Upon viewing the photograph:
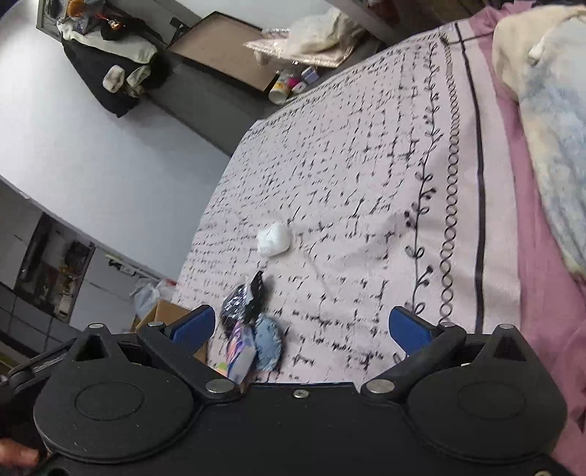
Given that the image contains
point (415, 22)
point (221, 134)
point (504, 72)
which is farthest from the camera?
point (221, 134)

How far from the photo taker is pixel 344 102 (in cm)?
43.1

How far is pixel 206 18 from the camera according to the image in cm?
76.9

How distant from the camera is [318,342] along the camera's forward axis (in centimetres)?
24.0

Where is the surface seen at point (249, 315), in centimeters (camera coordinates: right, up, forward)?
(-6.2, -8.9, 31.9)

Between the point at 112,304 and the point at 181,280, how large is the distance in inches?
86.45

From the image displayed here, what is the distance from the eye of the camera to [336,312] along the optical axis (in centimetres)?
23.4

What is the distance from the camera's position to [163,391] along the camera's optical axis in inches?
1.94

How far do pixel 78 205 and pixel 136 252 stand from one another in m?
0.438

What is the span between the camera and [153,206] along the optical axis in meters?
1.416

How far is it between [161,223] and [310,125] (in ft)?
4.181

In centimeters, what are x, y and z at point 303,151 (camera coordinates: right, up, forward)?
(0.3, 15.9, 46.5)

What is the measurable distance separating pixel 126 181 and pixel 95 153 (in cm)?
26.6

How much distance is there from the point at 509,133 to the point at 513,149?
2.4 cm

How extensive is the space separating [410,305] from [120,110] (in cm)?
167.1

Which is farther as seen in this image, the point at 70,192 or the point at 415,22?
the point at 70,192

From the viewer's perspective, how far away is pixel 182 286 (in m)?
0.592

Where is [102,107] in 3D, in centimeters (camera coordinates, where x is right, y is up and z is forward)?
(-116.8, 78.4, 114.3)

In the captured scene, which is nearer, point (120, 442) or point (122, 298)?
point (120, 442)

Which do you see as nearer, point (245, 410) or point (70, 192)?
point (245, 410)

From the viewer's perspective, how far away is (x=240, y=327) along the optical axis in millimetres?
311

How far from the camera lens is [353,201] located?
282 millimetres

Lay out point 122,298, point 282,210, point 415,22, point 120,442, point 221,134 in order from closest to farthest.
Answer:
1. point 120,442
2. point 282,210
3. point 415,22
4. point 221,134
5. point 122,298
